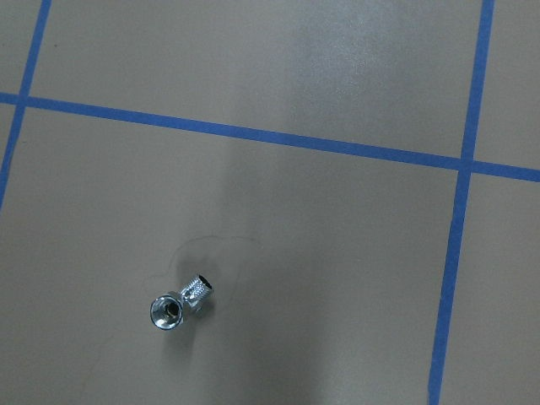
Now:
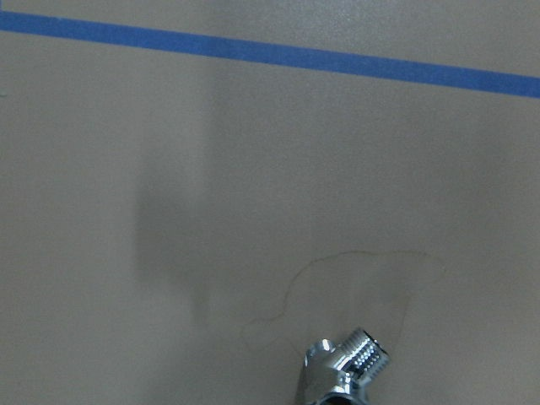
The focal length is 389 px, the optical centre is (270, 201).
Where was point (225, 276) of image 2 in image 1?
[137, 248]
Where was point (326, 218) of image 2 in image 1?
[196, 216]
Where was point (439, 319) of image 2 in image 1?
[259, 280]
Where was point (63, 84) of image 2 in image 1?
[57, 136]
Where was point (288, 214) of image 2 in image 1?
[175, 213]
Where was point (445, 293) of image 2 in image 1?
[263, 264]
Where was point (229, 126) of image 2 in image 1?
[146, 162]
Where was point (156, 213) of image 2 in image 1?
[101, 209]
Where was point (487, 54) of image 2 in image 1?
[291, 126]
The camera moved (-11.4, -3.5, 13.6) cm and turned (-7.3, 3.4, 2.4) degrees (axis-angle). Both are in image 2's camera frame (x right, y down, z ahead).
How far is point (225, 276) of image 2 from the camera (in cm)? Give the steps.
In image 1: (137, 248)
Lens distortion: small
With the camera's turn undone = (137, 248) rotated by (7.3, -3.4, -2.4) degrees = (113, 205)
Shift in x = 113 - 225 = -112 px
Pixels from centre = 113 - 270 = -157 px
Depth = (focal length * move right - pixels from centre * move ahead) / shift = (389 * (-11.4) - (-157) * 13.6) / (-112) = (-4434.6 - (-2135.2)) / (-112) = -2299.4 / (-112) = 20.5 cm
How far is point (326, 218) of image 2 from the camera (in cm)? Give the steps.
In image 1: (196, 216)
Lens distortion: small
With the camera's turn undone = (196, 216) rotated by (7.3, -3.4, -2.4) degrees = (171, 170)
Shift in x = 171 - 326 = -155 px
Pixels from centre = 171 - 270 = -99 px
Depth = (focal length * move right - pixels from centre * move ahead) / shift = (389 * (-11.4) - (-99) * 13.6) / (-155) = (-4434.6 - (-1346.4)) / (-155) = -3088.2 / (-155) = 19.9 cm
